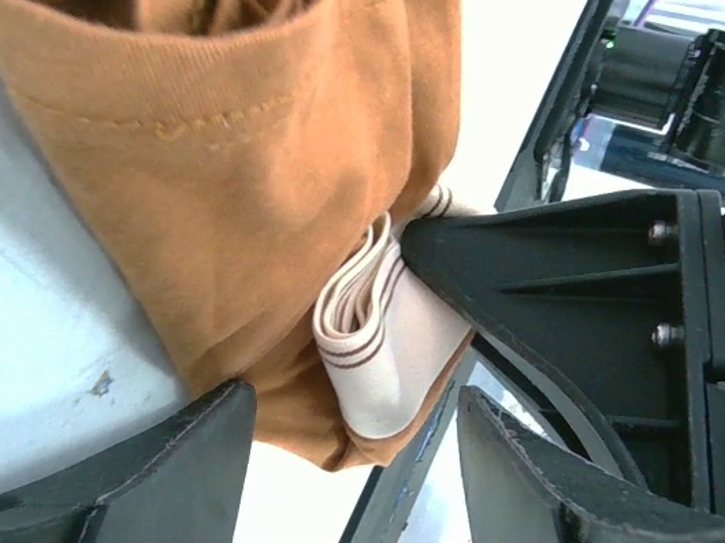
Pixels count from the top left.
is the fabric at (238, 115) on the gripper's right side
no
